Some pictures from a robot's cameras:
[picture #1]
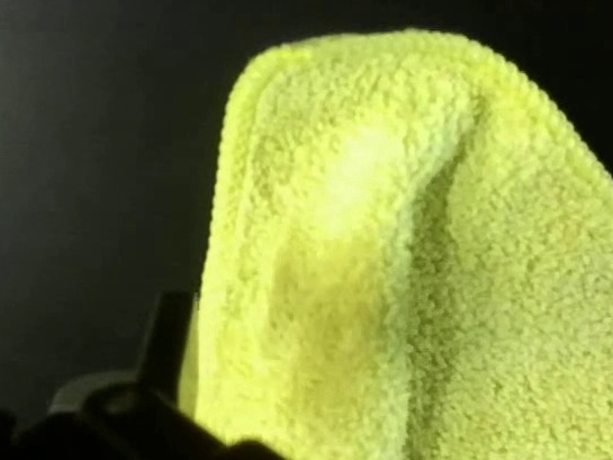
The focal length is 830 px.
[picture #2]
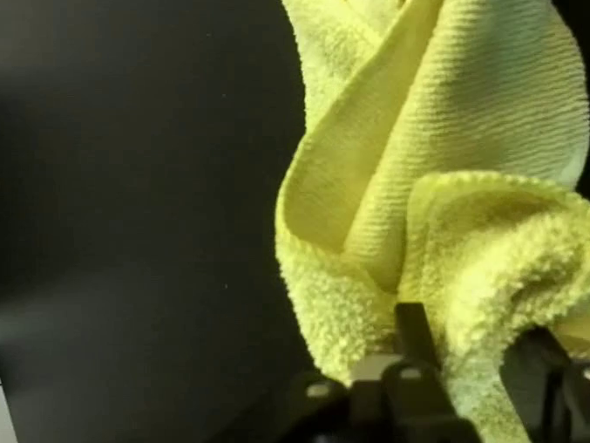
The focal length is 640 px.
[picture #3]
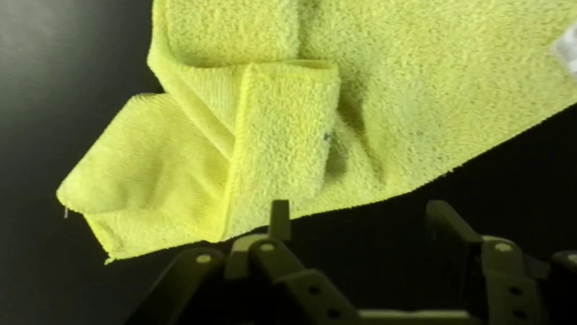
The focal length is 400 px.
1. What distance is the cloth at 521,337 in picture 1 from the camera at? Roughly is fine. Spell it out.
Seven inches.
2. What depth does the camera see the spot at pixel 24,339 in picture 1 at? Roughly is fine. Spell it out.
Eight inches.
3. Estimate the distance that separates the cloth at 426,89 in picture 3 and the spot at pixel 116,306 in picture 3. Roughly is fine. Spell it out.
Eleven inches.
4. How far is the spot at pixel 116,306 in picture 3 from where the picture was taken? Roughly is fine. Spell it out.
Thirteen inches.
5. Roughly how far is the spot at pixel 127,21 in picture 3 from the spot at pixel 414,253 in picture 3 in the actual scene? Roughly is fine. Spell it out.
Nine inches.
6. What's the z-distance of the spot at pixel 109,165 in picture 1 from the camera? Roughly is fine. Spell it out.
Seven inches.
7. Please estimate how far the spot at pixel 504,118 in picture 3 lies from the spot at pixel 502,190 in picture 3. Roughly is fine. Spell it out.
Two inches.
